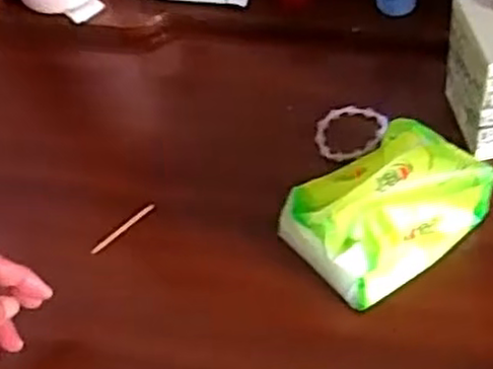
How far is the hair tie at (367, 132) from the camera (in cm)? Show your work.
Edge pixels: (315, 129), (388, 129)
Physical size: about 6.4 cm
Size in the image = 388 - 315 = 73 px
Focal length: about 720 px
Depth = focal length * physical size / size in the image = 720 * 6.4 / 73 = 63.1 cm
